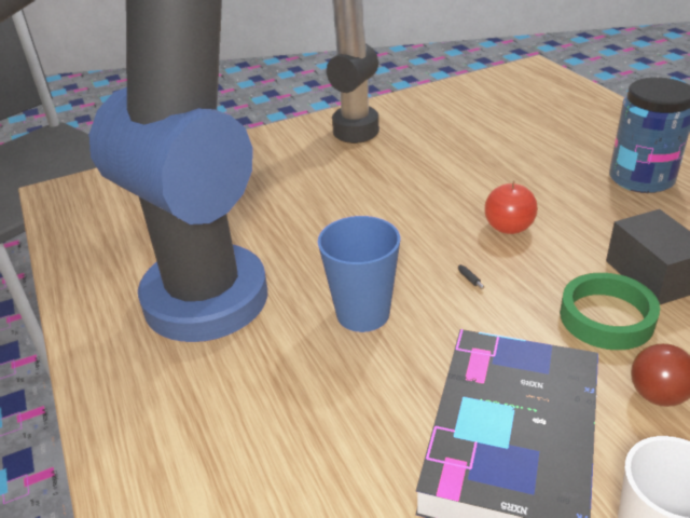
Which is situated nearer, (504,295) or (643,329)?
(643,329)

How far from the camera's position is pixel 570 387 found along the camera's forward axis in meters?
0.62

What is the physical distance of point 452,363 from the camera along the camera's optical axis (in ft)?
2.13

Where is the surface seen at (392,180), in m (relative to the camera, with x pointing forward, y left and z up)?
(0.983, -0.068, 0.111)

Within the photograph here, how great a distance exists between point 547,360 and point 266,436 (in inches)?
10.62

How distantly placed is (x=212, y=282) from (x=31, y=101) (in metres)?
1.44

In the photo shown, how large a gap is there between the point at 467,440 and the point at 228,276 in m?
0.31

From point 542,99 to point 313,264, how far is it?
56.6 centimetres

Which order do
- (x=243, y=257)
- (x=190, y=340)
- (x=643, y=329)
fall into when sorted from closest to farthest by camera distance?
(x=643, y=329)
(x=190, y=340)
(x=243, y=257)

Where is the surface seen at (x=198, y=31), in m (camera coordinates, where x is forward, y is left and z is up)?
(0.602, 0.127, 0.198)

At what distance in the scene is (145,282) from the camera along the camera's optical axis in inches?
30.43

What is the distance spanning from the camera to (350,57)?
100.3cm

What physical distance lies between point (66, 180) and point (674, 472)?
0.89 meters

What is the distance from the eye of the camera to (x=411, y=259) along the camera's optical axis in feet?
2.74

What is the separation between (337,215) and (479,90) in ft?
1.46

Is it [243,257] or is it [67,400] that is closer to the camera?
[67,400]

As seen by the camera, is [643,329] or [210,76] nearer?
[210,76]

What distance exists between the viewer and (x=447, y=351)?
0.71 m

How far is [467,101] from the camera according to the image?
1.17 m

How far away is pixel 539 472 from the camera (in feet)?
1.80

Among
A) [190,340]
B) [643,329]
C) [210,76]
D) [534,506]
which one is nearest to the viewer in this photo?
[534,506]

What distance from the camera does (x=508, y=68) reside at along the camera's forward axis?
4.189 ft

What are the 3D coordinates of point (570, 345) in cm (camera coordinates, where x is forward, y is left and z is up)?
(70.5, -23.1, -8.9)
